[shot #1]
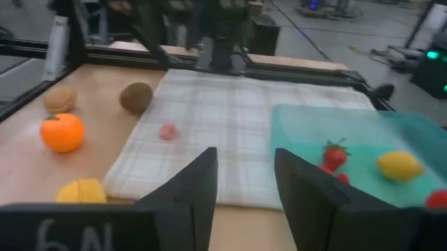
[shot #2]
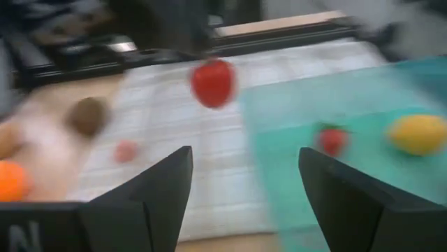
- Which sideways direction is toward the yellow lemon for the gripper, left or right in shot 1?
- Right
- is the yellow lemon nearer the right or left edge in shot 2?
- Right
